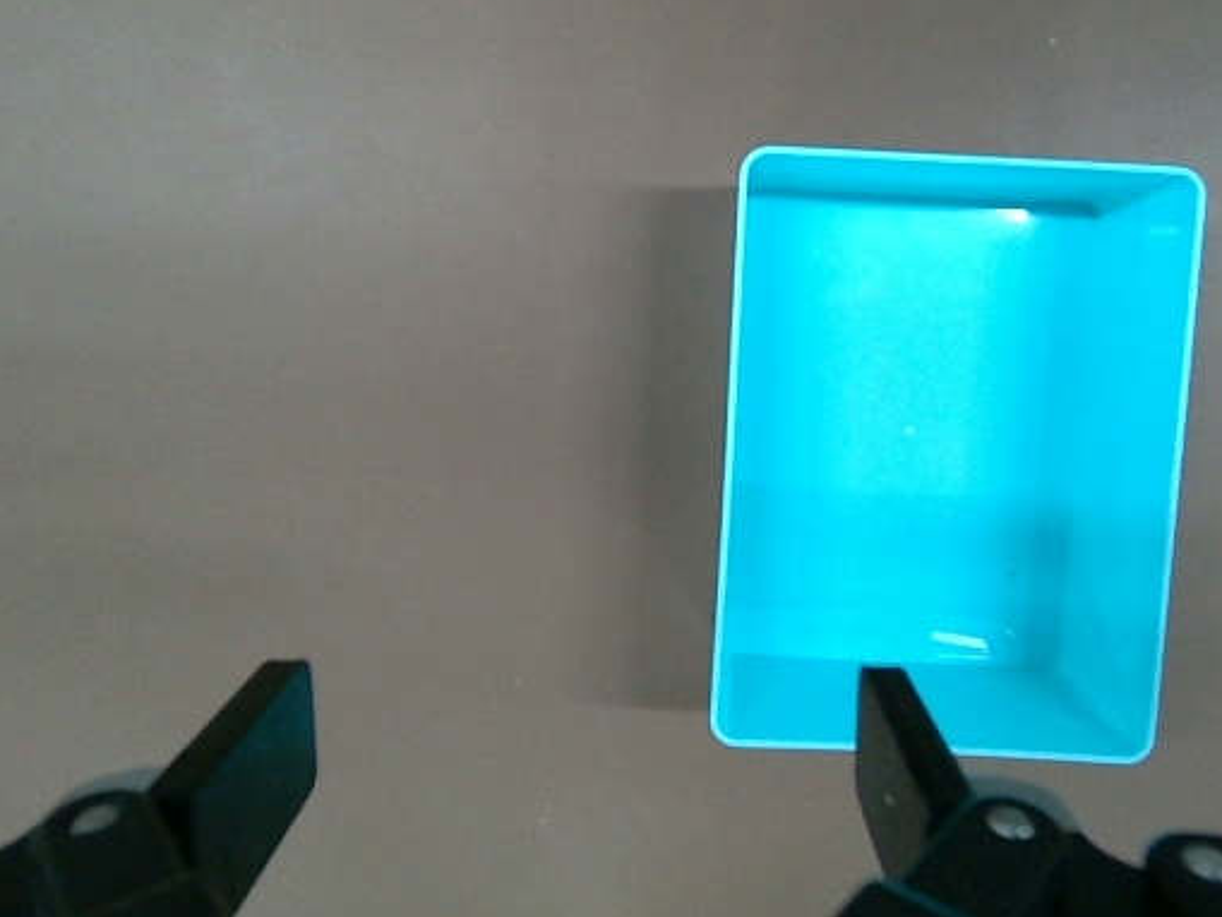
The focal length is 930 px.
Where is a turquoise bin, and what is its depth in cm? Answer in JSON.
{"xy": [963, 332], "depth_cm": 58.1}
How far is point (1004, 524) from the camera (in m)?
0.589
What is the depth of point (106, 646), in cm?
60.6
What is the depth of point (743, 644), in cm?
59.8
